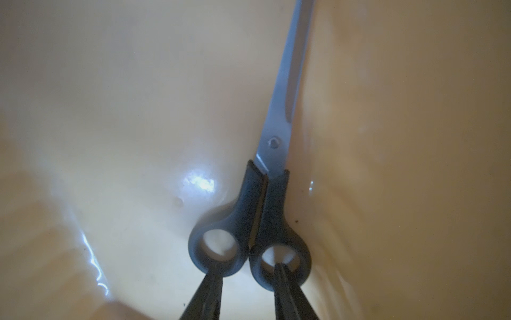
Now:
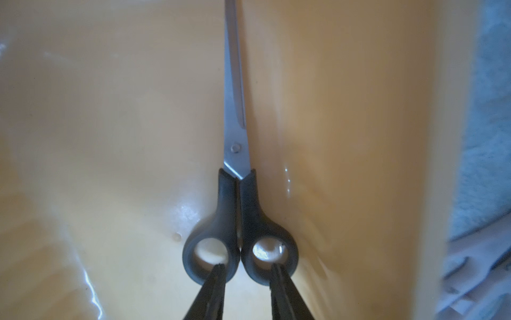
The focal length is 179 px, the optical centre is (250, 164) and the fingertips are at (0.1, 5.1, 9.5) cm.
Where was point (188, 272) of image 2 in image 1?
[192, 257]
